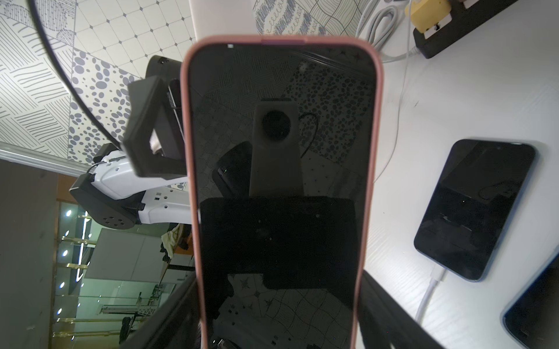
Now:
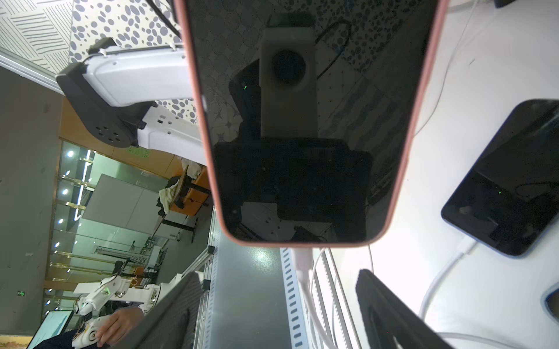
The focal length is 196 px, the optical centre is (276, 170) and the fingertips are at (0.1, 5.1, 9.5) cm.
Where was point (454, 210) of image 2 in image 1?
[425, 236]
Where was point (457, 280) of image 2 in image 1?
[436, 307]
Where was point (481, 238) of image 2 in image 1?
[448, 264]
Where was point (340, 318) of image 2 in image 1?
out of view
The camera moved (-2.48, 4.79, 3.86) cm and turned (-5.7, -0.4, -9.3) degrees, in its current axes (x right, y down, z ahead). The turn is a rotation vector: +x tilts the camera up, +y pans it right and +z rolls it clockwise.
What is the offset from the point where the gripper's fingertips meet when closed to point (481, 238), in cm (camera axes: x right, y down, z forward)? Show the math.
Same point in image 1: (448, 264)
Lens distortion: small
With the camera's turn undone = (448, 264) rotated by (5.7, 0.4, 9.3) degrees = (427, 267)
Parallax in x = 427 - 481 = -54 px
Pixels from centre = 427 - 276 = 151 px
Depth = (focal length * move right - pixels from centre * move ahead) / parallax = (196 * (-2.48) - 151 * 3.86) / (-54) = (-486.08 - 582.86) / (-54) = -1068.94 / (-54) = 19.8 cm
Right of the camera ≈ 20.8 cm
Down from the camera ≈ 6.4 cm
From the fingertips = (right, down, depth) - fingertips = (20.8, 6.4, 19.8) - (0.1, 5.1, 9.5) = (20.7, 1.3, 10.3) cm
Between the fingers? no
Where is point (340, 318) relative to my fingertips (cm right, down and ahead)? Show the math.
Same point in image 1: out of view, so can't triangulate
Estimated depth ≈ 28.7 cm
Right of the camera ≈ 9.4 cm
Down from the camera ≈ 20.3 cm
From the fingertips = (right, down, depth) - fingertips = (9.4, 20.3, 28.7) - (0.1, 5.1, 9.5) = (9.3, 15.2, 19.2) cm
Between the fingers? no
